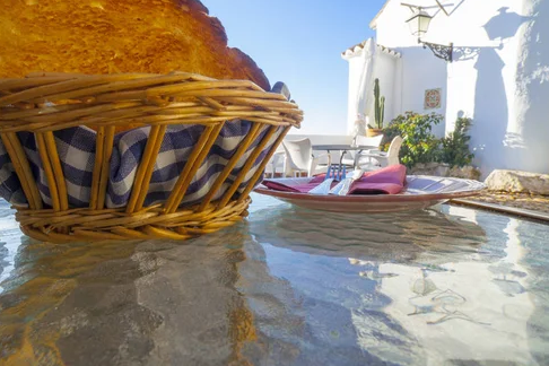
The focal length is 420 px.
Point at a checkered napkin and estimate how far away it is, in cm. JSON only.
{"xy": [123, 162], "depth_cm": 26.1}
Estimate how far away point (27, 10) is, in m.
0.37
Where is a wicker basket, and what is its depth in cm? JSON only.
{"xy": [104, 116], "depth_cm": 24.7}
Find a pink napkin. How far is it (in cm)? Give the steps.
Location: (360, 186)
Edge pixels: (264, 185), (406, 179)
Span in pixels = √((406 - 264)² + (185 - 179)²) = 142 px
Actual span ≈ 16.2 cm
Depth = focal length × actual span / span in pixels = 420 × 16.2 / 142 = 47.9 cm
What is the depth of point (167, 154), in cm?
28.2
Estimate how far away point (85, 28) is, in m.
0.39
